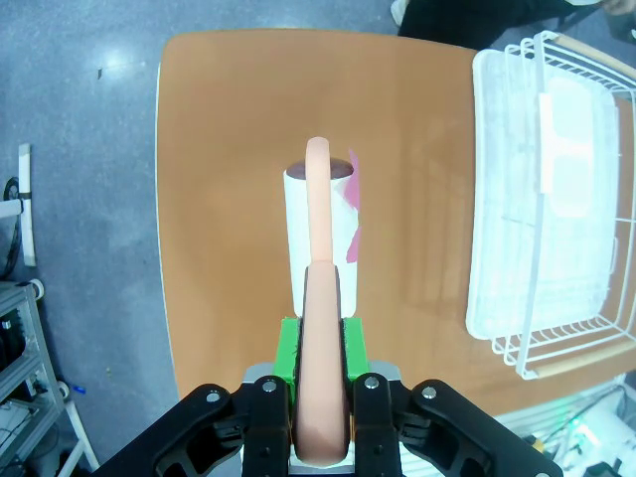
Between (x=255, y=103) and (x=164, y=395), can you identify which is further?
(x=164, y=395)

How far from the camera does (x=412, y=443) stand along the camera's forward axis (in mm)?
106

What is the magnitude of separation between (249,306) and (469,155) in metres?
0.360

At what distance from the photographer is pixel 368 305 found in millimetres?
477

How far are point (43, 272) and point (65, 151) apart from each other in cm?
49.7

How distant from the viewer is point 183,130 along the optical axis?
41.3 centimetres

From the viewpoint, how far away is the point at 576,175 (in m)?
0.329

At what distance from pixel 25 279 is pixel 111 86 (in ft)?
2.864

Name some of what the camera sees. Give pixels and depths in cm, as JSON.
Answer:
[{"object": "table", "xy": [228, 149], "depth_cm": 42.3}, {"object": "rack", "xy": [556, 198], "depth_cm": 33.2}, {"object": "roller", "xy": [323, 234], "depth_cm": 18.0}]

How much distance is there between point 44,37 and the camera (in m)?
0.984

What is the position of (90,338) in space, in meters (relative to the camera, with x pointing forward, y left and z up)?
(1.228, 0.913, -0.380)

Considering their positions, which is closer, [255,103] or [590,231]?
[255,103]

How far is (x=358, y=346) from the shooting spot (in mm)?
132

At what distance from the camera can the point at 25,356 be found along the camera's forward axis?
43.04 inches

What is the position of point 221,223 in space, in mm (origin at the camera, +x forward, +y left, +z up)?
(438, 119, 27)

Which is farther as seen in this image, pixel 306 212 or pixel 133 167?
pixel 133 167

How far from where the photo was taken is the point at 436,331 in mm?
496

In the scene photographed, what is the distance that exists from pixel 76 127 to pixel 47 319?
2.612 ft
